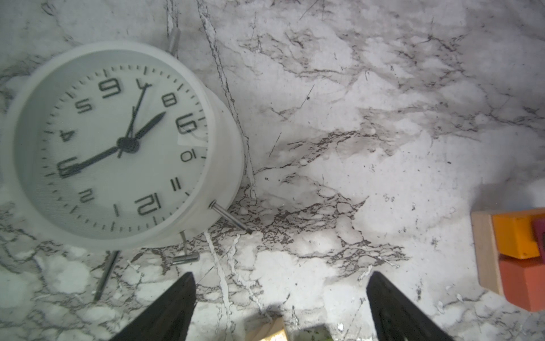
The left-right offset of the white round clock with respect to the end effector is 8.3 cm left.
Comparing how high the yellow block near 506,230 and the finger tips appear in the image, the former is higher.
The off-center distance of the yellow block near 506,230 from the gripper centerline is 17.1 cm right.
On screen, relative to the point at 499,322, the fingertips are higher.
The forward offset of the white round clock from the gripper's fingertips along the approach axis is 3.7 cm.
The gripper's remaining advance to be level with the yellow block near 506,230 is 4.7 cm.
